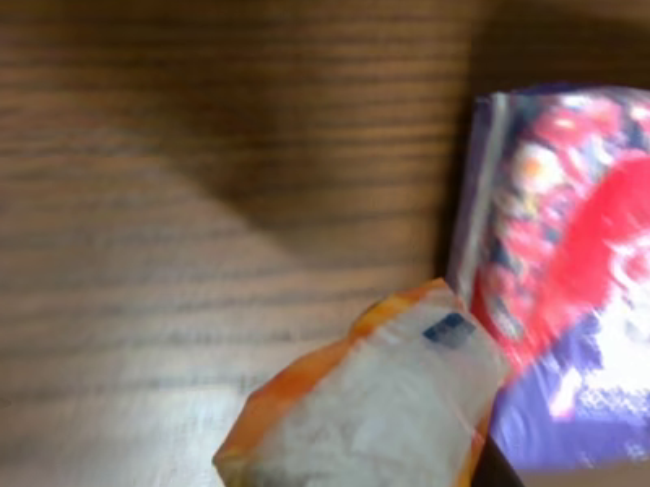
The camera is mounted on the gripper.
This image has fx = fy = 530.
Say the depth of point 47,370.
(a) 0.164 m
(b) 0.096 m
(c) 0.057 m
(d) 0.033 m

(a)

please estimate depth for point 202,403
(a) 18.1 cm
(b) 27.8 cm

(a)

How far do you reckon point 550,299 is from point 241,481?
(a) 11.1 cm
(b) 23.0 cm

(a)

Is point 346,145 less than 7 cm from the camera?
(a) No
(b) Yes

(a)

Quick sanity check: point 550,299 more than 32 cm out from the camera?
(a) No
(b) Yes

(a)

